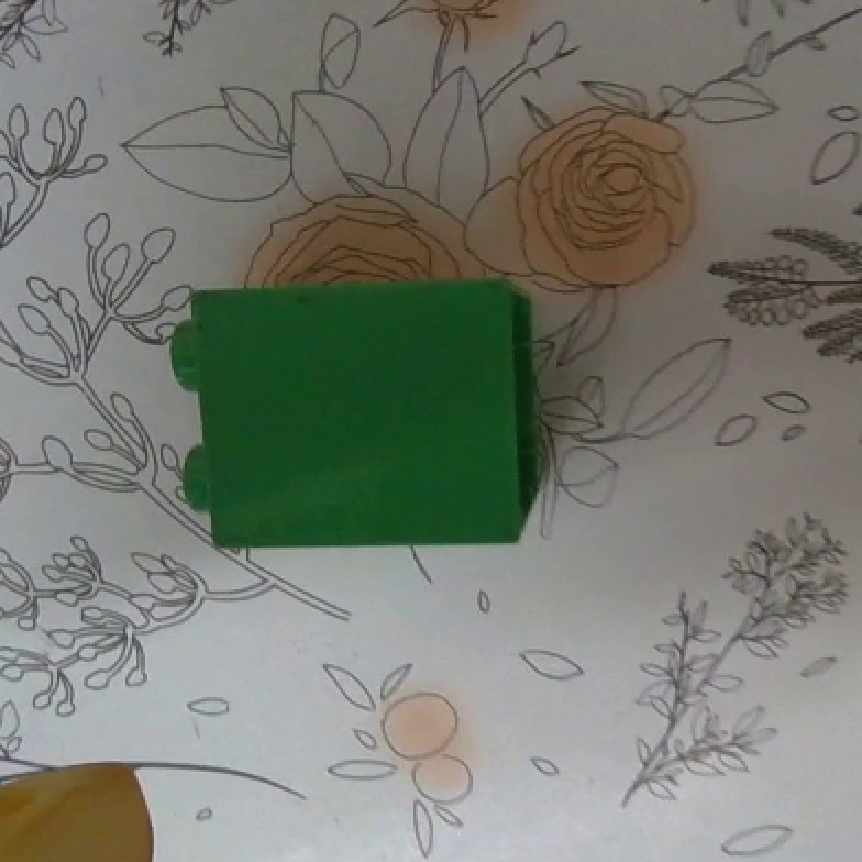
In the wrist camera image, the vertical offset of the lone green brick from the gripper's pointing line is 3 centimeters up.
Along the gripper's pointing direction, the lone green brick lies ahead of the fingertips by 3 centimeters.
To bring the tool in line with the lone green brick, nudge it left.
